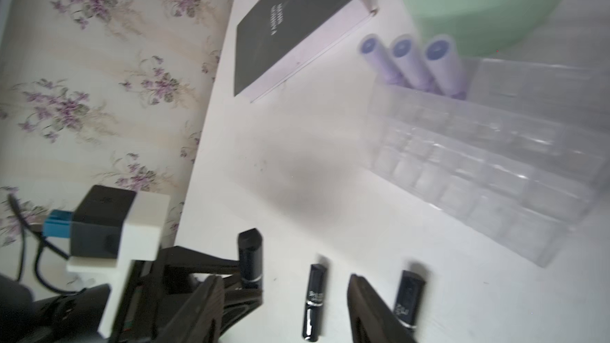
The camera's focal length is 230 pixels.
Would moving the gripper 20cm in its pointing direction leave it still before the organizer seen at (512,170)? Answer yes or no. no
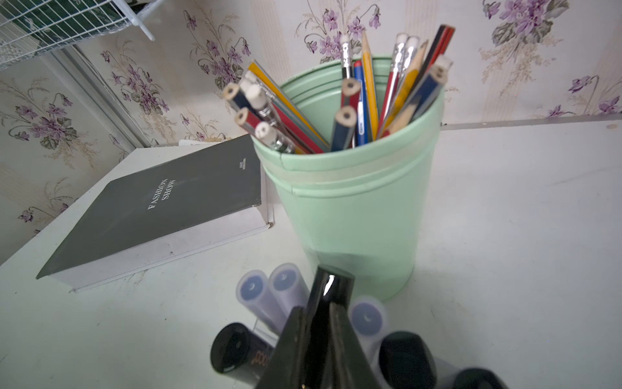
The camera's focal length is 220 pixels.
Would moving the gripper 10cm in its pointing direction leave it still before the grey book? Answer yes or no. yes
